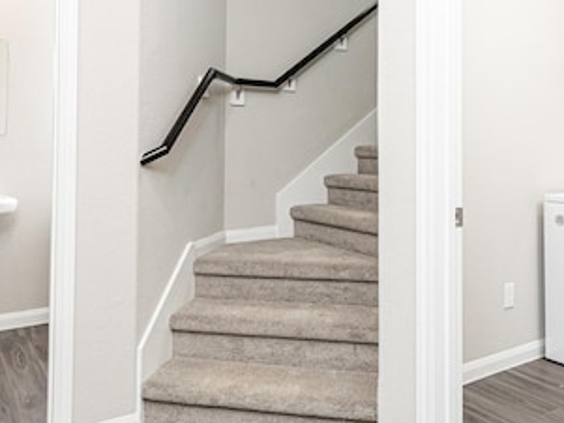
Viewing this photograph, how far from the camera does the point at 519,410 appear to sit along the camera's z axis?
2.32 meters

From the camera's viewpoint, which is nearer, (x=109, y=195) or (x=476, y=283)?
(x=109, y=195)

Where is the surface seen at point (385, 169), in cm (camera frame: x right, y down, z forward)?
(31, -13, 161)

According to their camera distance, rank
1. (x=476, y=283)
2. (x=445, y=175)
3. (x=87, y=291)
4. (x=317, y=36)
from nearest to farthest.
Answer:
(x=445, y=175) → (x=87, y=291) → (x=476, y=283) → (x=317, y=36)

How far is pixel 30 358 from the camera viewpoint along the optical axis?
3.00m

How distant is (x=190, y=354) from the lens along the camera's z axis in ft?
7.96

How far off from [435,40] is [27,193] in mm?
2828

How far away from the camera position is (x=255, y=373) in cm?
226

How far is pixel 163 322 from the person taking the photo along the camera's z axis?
2375 millimetres

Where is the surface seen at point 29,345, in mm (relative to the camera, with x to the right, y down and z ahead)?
(-1373, 709, 3193)

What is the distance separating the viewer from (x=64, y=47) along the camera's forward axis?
193cm

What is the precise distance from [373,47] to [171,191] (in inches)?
77.3

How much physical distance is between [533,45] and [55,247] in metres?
2.39

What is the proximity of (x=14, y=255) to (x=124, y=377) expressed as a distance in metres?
1.65

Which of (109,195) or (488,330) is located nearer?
(109,195)

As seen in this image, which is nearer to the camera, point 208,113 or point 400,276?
point 400,276

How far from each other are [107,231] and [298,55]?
5.73ft

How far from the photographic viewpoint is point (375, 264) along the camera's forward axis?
2379 mm

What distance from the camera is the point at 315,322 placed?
2267 millimetres

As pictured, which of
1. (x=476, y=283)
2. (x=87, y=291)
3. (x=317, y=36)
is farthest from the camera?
(x=317, y=36)

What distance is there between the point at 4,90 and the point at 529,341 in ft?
10.7

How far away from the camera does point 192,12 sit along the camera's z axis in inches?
97.1

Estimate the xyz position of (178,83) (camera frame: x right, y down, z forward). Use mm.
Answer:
(-454, -581, 2396)
